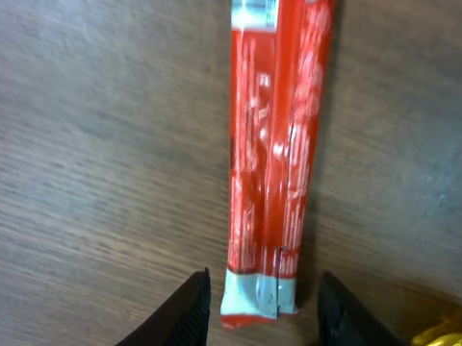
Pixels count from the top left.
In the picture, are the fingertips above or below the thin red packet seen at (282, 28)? below
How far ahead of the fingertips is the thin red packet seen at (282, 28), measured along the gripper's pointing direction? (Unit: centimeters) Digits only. 2.3
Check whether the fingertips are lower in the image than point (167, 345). no
